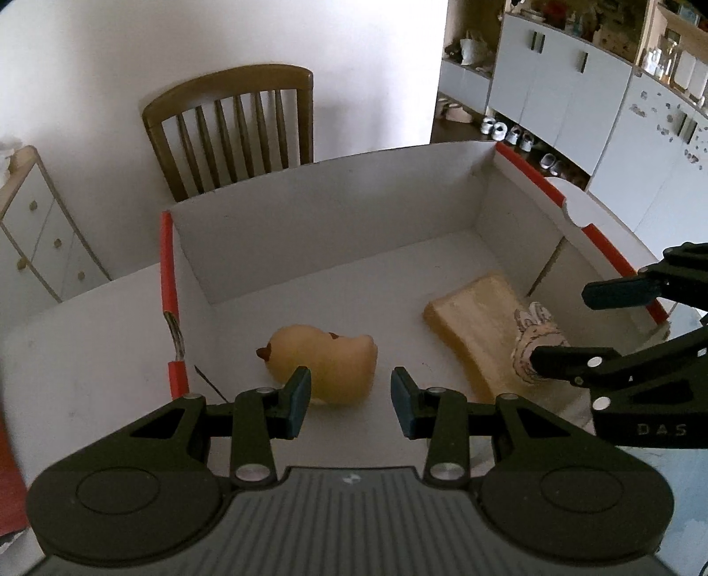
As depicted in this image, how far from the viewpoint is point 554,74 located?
1.40 meters

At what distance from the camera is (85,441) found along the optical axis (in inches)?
7.48

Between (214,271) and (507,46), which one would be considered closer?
(214,271)

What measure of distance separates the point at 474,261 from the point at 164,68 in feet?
2.77

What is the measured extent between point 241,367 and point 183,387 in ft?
0.38

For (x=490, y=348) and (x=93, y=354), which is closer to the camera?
(x=490, y=348)

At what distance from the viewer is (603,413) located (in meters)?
0.09

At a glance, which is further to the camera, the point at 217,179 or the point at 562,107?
the point at 562,107

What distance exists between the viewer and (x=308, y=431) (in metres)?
0.21

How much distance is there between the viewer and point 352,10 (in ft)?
2.19

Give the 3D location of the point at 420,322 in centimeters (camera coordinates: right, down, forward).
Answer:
(5.9, 2.3, 26.4)

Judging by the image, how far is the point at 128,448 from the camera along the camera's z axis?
59 millimetres

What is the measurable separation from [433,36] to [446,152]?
3.078 ft

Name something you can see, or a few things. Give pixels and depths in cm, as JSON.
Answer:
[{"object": "block", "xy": [474, 323], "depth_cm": 23.3}]

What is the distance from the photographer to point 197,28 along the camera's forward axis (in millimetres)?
551

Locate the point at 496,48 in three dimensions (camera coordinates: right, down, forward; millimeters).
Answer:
(1131, -1869, 1813)

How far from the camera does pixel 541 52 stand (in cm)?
139.0

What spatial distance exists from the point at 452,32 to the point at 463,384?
116.20 inches
